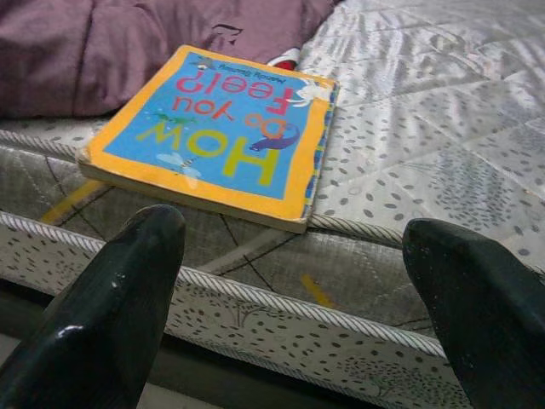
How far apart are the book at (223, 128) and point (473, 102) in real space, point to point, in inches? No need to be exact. Roughly 12 inches in a straight line.
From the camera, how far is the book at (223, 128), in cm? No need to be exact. Somewhere near 28 centimetres.
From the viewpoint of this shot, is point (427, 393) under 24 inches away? Yes
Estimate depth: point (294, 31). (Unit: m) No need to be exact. That's 0.43 metres.
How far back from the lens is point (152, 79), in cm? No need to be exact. Maybe 32 centimetres.
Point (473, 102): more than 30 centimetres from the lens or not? Yes
